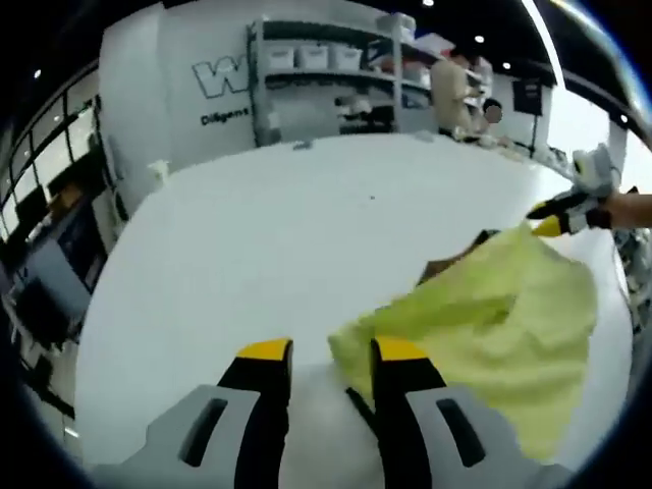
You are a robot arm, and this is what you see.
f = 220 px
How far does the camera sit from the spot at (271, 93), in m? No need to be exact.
approximately 1.73 metres
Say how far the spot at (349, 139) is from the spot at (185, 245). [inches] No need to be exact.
approximately 30 inches
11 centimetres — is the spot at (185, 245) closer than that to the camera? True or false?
false
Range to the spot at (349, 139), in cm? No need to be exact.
approximately 81 centimetres
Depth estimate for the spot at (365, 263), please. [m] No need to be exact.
approximately 0.23 metres
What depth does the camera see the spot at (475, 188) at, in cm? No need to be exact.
approximately 41 centimetres
